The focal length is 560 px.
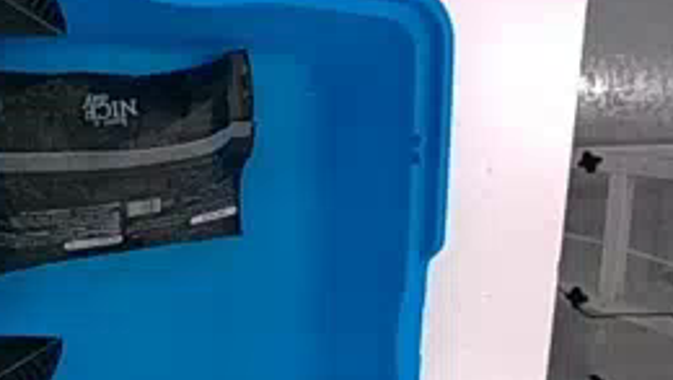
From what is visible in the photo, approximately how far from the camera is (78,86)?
0.216 metres

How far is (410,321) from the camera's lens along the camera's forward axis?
27.7cm

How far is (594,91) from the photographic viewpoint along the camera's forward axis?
1.695 m

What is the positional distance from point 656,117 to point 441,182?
1866 mm

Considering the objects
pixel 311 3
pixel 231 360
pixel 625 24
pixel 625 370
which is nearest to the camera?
pixel 311 3

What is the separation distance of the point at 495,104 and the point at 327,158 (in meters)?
0.138

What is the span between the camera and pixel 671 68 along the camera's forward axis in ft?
6.130

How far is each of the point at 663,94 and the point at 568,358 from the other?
0.869m

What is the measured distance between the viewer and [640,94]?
180.6 centimetres

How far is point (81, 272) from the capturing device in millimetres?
248

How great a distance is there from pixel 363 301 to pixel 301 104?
0.355ft

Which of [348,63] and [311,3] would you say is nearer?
[311,3]

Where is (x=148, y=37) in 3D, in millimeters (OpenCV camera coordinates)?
(-81, -66, 233)

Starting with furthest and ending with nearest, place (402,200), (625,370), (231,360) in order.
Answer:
(625,370), (231,360), (402,200)

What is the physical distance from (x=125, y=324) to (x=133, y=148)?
9.2 cm

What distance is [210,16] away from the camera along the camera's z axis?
214 millimetres

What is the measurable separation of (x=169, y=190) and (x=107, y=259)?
0.157 feet

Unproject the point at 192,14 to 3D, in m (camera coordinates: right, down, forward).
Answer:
(-0.055, -0.068, 0.209)

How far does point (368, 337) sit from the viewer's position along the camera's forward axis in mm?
292

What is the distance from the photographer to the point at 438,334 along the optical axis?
1.273 ft

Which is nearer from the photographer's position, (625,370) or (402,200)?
(402,200)

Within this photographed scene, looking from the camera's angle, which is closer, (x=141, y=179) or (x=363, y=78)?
(x=141, y=179)

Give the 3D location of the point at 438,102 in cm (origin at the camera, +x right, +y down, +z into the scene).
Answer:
(4.4, -3.9, 25.6)
